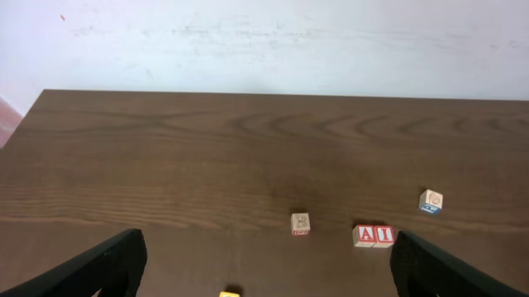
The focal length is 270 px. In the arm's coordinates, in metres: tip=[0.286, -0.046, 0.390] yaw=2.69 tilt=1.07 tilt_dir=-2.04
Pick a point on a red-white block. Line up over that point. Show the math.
Red-white block: at (364, 240)
Spot straight below the gripper: below the picture
Error right in the picture: about 0.179 m
Error up in the picture: about 0.109 m
Picture right, in the arm's axes = (cos(yaw), sin(yaw)) = (cos(2.69), sin(2.69)) = (-0.900, 0.436)
Picture up, in the arm's axes = (-sin(yaw), cos(yaw)) = (-0.436, -0.900)
Move = error right * picture right + error up * picture up = 0.179 * (-0.900, 0.436) + 0.109 * (-0.436, -0.900) = (-0.209, -0.020) m
New position = tip + move = (0.286, -0.046) + (-0.209, -0.020) = (0.077, -0.066) m
Distance to move = sqrt((-0.209)^2 + (-0.020)^2) = 0.210 m
Already lined up (within 0.02 m)? 0.210 >= 0.02, so no
